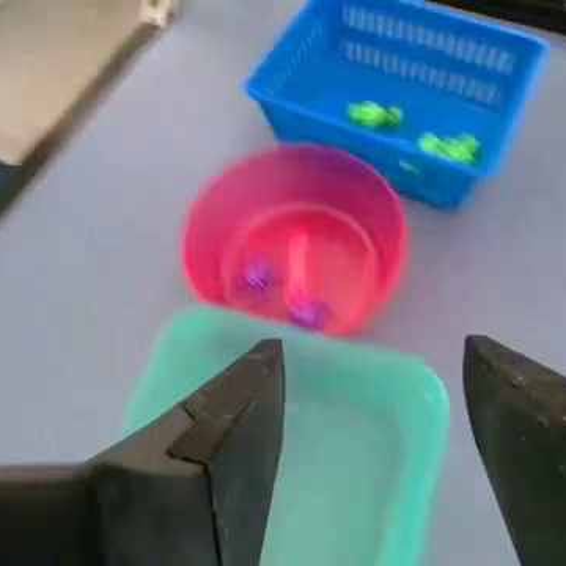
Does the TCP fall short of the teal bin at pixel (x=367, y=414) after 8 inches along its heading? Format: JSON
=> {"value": false}
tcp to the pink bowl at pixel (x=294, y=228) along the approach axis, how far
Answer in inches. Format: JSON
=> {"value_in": 8.5}
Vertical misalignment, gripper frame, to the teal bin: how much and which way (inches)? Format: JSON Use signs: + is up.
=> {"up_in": -4.1}
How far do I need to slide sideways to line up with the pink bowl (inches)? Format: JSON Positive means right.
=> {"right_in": -1.1}
